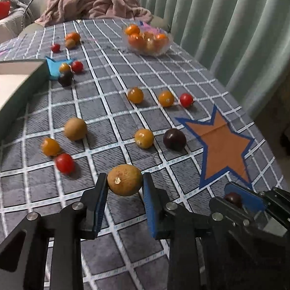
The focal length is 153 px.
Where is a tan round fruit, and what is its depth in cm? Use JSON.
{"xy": [125, 180], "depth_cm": 10.6}
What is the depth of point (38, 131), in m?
0.174
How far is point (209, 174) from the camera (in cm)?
16.5
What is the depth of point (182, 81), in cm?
26.9
